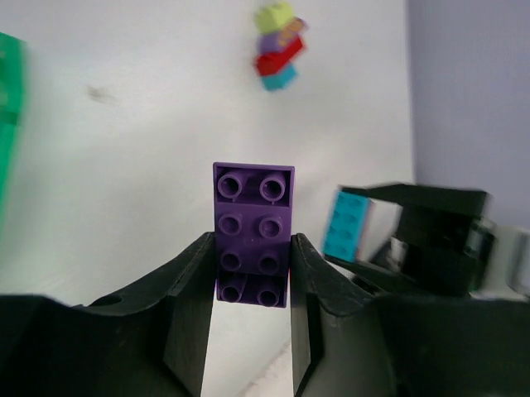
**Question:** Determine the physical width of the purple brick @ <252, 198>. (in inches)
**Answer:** 1.2 in

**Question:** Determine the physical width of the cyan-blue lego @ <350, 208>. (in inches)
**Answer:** 1.3 in

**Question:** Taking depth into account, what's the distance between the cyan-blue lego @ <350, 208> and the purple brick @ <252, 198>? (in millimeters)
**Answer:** 200 mm

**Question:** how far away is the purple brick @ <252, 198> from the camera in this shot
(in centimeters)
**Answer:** 13.0 cm

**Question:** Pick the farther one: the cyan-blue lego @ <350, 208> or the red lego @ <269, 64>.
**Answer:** The red lego

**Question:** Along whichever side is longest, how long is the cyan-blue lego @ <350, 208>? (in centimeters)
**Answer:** 6.3 cm

